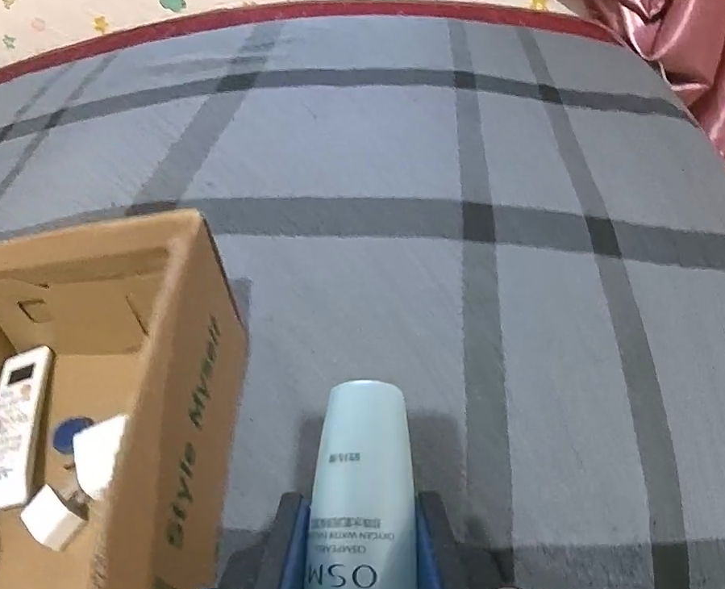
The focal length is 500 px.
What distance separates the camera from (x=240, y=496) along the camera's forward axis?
262 mm

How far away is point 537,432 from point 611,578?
0.334 ft

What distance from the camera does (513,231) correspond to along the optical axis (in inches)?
16.23

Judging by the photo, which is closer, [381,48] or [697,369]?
[697,369]

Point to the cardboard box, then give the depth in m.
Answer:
[189, 386], 0.226 m

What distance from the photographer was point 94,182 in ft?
1.674

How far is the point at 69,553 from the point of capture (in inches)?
9.31

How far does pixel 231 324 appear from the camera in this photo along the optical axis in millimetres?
300

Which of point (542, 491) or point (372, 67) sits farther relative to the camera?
point (372, 67)

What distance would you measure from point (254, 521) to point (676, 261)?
1.326 feet

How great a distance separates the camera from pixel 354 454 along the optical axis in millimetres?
105

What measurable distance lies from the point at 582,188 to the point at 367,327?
10.99 inches

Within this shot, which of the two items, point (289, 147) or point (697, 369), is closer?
point (697, 369)

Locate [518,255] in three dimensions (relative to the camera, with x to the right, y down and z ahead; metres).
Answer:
(0.126, -0.034, 0.391)

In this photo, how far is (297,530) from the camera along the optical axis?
9.5cm

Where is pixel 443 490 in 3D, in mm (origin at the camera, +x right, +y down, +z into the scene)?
(46, 109, 262)

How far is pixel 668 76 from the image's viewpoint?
943 mm

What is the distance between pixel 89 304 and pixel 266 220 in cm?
17.6
